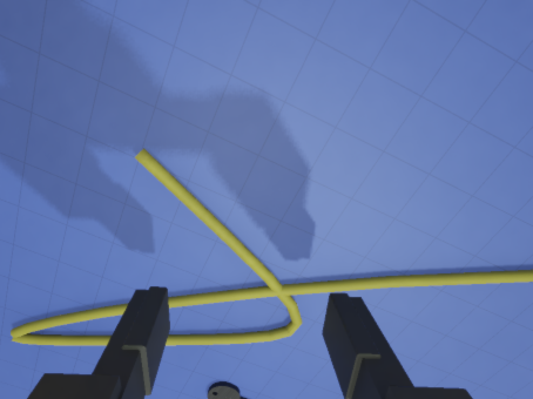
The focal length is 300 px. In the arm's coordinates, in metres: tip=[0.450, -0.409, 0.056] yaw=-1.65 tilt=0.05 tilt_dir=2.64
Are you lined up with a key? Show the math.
Key: at (233, 397)
Where the gripper would land: (247, 264)
Error right in the picture ~ -0.005 m
Error up in the picture ~ -0.117 m
Picture right, in the arm's axes = (cos(yaw), sin(yaw)) = (cos(-1.65), sin(-1.65)) = (-0.079, -0.997)
Picture up, in the arm's axes = (-sin(yaw), cos(yaw)) = (0.997, -0.079)
Move = error right * picture right + error up * picture up = -0.005 * (-0.079, -0.997) + (-0.117) * (0.997, -0.079) = (-0.116, 0.014) m
New position = tip + move = (0.450, -0.409) + (-0.116, 0.014) = (0.334, -0.395) m
Distance to move = sqrt((-0.116)**2 + 0.014**2) = 0.117 m
Lined up (within 0.02 m)? 0.117 >= 0.02, so no
